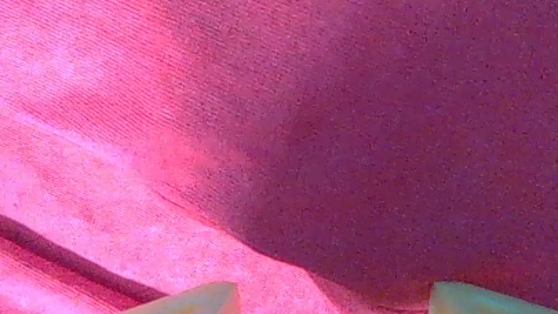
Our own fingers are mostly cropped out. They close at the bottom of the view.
From the fingertips, the distance to the red cloth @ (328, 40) comes to 4.6 centimeters.
